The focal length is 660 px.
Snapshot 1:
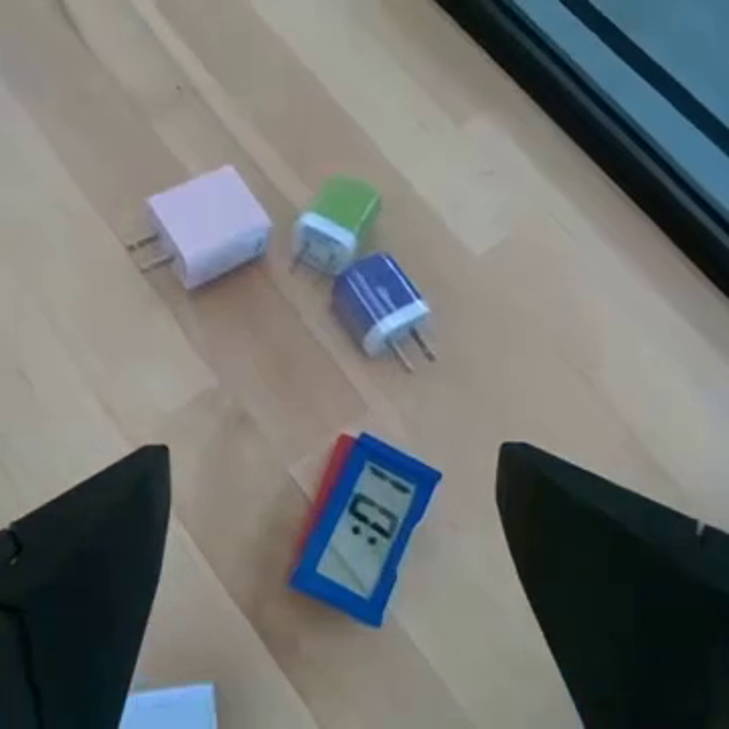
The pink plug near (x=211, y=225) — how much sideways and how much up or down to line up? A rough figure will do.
0.04 meters to the left, then 0.01 meters up.
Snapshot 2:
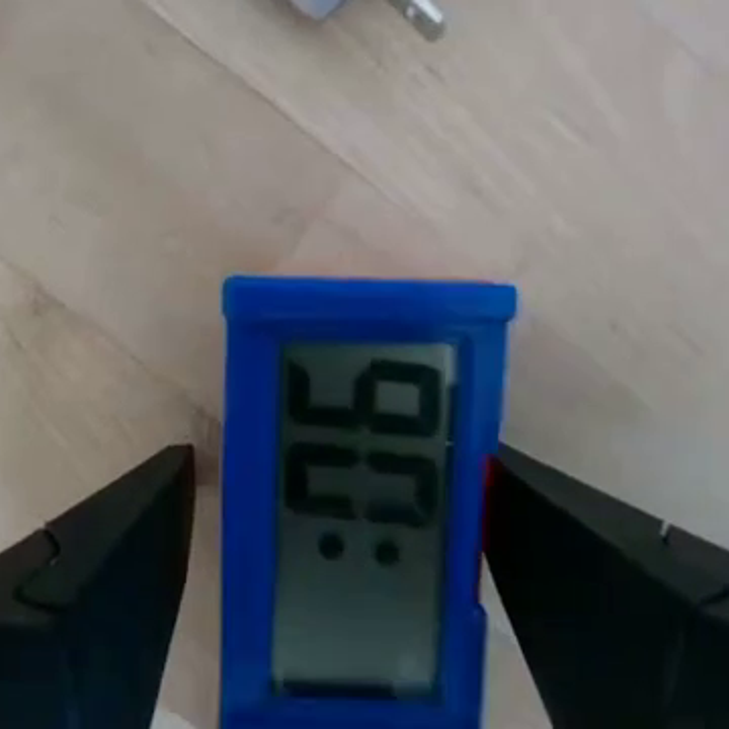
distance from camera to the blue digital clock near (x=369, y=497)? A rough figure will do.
0.09 meters.
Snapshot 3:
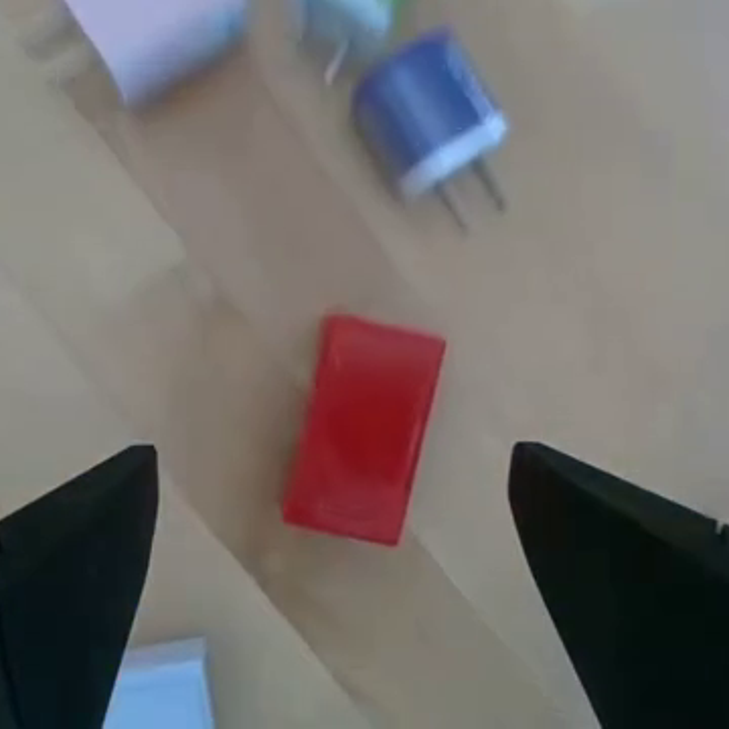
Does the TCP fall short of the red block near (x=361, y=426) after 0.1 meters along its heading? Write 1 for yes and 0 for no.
0
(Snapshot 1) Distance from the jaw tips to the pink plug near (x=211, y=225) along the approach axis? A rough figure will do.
0.19 meters.
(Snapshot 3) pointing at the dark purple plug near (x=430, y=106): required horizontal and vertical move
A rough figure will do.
0.03 meters to the right, then 0.06 meters up.
